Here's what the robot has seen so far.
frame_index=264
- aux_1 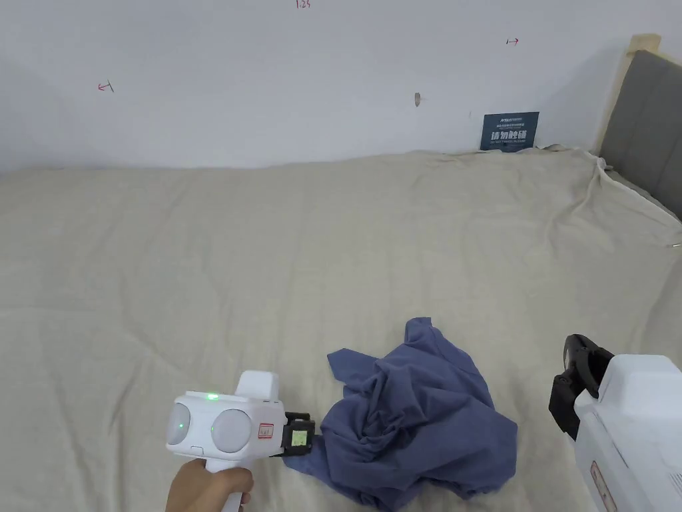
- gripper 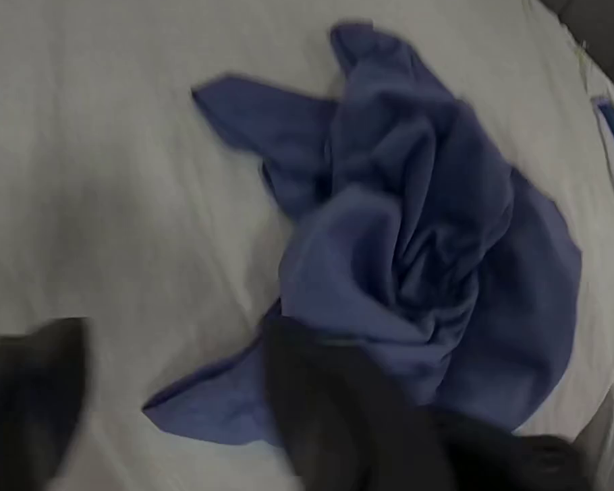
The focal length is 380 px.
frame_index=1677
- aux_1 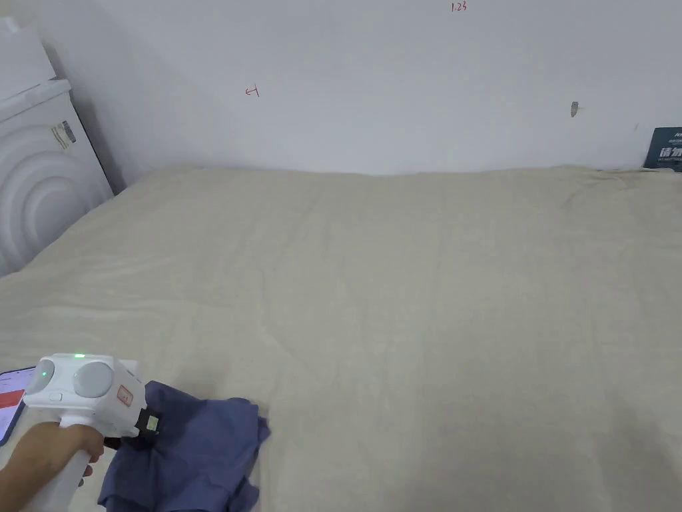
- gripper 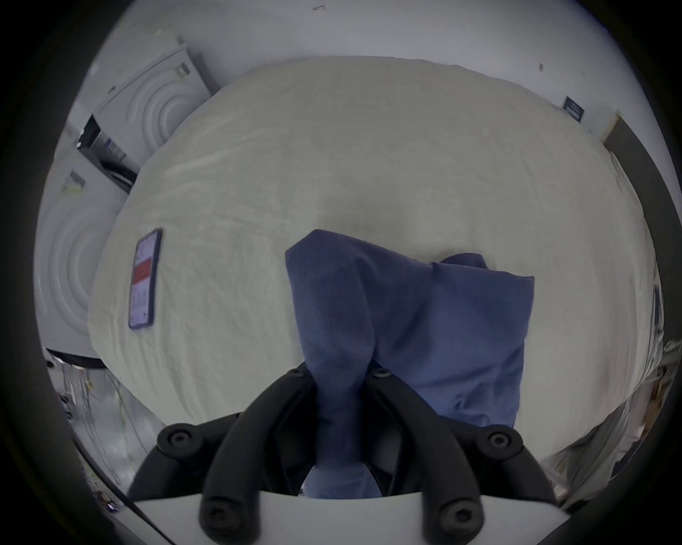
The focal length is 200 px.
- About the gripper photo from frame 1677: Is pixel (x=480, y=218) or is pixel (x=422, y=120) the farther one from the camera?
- Pixel (x=422, y=120) is more distant.
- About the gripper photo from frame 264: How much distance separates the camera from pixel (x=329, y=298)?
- Roughly 6.4 inches.
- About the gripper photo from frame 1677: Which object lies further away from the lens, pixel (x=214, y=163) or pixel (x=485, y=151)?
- I think pixel (x=214, y=163).
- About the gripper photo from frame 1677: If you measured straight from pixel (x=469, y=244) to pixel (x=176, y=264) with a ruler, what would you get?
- 15.1 inches or so.
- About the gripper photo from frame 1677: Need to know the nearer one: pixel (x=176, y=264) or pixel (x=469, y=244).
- It's pixel (x=469, y=244).
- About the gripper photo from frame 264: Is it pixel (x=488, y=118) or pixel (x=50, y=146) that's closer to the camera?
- Going with pixel (x=50, y=146).
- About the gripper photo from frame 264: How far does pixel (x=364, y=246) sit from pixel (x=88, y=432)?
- Looks like 6.0 inches.
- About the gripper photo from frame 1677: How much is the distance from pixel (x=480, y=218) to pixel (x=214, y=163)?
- Best guess: 16.7 inches.
